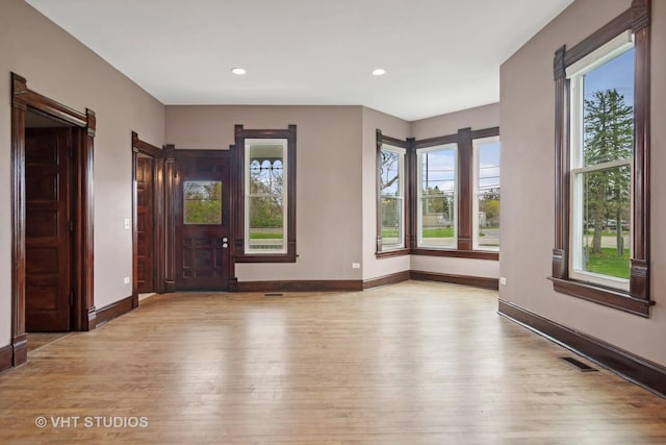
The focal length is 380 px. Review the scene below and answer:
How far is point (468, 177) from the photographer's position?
272 inches

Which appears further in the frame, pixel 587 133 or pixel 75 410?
pixel 587 133

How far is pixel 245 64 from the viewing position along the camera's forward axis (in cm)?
477

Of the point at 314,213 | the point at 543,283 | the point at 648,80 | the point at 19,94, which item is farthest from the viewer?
the point at 314,213

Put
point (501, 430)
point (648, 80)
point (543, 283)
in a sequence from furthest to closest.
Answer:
point (543, 283)
point (648, 80)
point (501, 430)

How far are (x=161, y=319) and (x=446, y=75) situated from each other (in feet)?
16.3

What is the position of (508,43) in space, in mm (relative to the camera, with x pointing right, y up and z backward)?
(1990, 2032, -4266)

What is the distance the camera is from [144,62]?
15.3 feet

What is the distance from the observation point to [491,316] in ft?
15.6

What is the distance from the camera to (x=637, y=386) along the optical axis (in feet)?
8.96

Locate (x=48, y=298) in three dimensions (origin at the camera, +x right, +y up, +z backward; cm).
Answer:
(-318, -85, -420)

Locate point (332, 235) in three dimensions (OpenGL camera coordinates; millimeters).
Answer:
(-9, -215, -6484)

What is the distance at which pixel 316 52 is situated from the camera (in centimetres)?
447

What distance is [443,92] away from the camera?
5898 millimetres

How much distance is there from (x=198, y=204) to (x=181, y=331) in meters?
2.88

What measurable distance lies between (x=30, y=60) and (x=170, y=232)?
342cm

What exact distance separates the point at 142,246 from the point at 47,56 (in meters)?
3.33

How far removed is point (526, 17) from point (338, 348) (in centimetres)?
374

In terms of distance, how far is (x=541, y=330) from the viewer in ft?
13.0

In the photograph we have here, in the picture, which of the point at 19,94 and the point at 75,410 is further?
the point at 19,94

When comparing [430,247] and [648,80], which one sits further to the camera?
[430,247]

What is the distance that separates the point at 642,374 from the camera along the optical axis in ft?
8.97

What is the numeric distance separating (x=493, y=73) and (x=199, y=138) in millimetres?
4737
